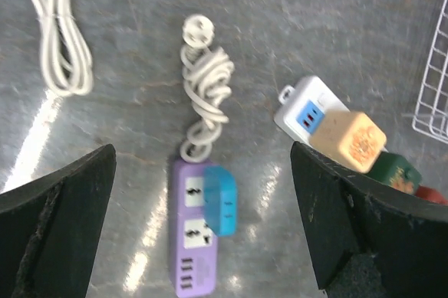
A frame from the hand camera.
1. To tow the white plug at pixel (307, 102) over to the purple power strip, which way should the robot drag it, left or right?
left
2. Would packing the white plug away shrink the tally of items right of the gripper in the camera's view?
yes
3. If the photo were flipped upside down, which of the white plug or the adapter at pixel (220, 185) would end up nearer the bottom edge?
the white plug
